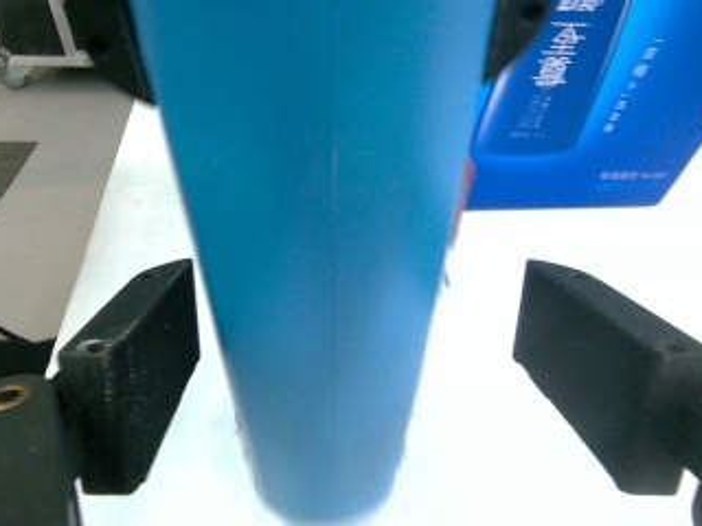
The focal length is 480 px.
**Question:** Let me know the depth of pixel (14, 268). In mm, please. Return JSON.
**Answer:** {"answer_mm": 1187}

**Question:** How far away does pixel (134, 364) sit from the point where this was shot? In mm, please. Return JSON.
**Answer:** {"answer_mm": 69}

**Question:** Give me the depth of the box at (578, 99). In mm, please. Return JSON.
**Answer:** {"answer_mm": 279}

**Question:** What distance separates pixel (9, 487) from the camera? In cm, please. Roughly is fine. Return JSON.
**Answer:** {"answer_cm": 4}

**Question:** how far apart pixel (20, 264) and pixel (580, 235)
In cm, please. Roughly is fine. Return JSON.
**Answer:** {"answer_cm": 135}

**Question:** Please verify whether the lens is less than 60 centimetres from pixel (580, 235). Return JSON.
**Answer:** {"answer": true}

